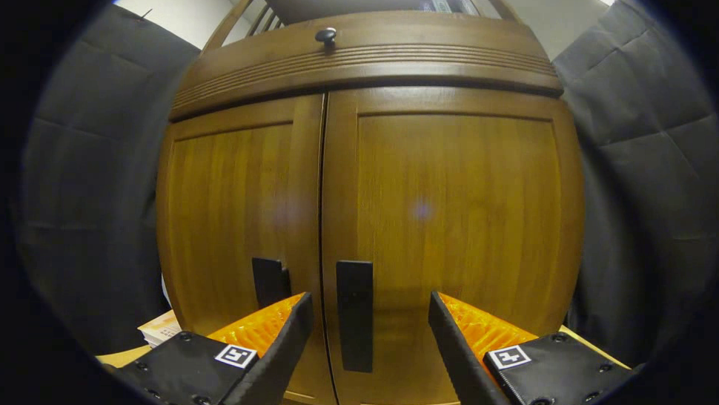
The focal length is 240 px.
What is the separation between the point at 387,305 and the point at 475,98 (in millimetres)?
250

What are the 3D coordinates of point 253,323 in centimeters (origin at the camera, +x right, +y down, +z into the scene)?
(-5.8, 7.4, 10.4)

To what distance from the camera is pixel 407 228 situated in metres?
0.210

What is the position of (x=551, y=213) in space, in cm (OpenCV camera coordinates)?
(19.0, 1.4, 18.2)

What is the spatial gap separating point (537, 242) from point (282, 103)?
31.4 centimetres

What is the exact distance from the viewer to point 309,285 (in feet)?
0.728

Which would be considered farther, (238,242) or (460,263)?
(238,242)

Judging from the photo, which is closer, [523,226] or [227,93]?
[523,226]

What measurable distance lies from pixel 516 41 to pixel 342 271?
0.374 m

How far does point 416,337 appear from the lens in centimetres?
20.4

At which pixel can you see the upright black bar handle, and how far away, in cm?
[354, 316], 20.1 cm

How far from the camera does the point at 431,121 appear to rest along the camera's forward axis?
0.207 metres

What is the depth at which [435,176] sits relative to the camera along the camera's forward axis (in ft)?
0.676

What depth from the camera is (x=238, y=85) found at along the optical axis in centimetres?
23.6

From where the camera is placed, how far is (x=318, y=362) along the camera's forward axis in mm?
218

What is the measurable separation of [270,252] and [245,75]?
243mm

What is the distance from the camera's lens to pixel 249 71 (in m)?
0.234
